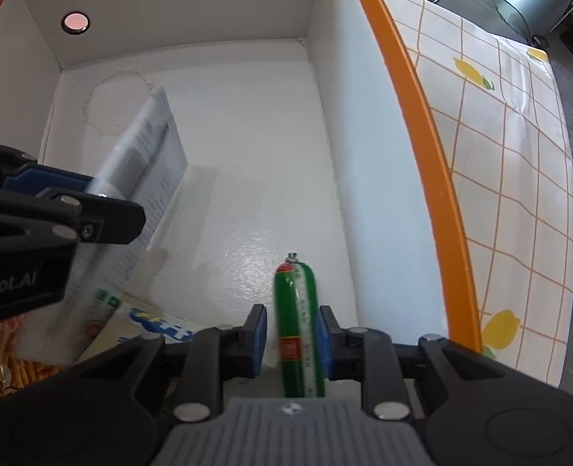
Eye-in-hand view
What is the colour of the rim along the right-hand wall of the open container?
The rim is orange.

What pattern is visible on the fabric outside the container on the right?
Thin grid lines with yellow lemon-like motifs

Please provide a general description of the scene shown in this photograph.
The photograph looks down into an open, white-walled container holding a slender green cylindrical object and what appear to be some packages at the lower left. Black gripper parts are visible at the left and bottom edges. A patterned cloth lies outside the container on the right.

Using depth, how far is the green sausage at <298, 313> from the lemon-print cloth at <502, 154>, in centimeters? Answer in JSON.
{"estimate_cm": 23.0}

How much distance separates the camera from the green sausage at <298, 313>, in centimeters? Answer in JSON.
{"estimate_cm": 15.0}

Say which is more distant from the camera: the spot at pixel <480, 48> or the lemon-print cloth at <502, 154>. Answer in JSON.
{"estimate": "spot at pixel <480, 48>"}

